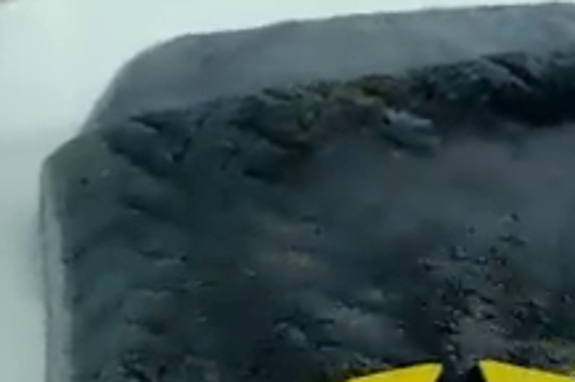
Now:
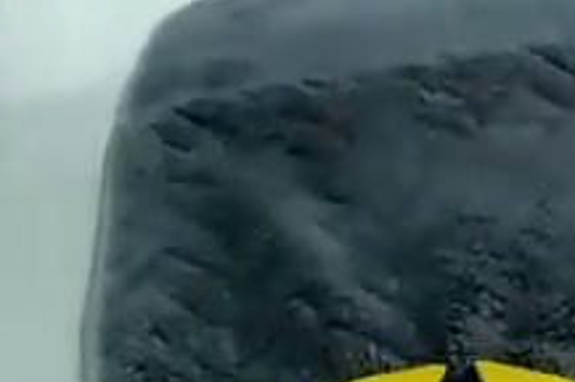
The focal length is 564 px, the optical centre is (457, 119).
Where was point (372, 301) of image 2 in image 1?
moved
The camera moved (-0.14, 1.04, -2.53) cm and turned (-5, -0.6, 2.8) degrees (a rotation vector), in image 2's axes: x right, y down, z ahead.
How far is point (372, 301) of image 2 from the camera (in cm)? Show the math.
Same point in image 1: it moved, so can't triangulate
Depth by eye ≈ 13.8 cm
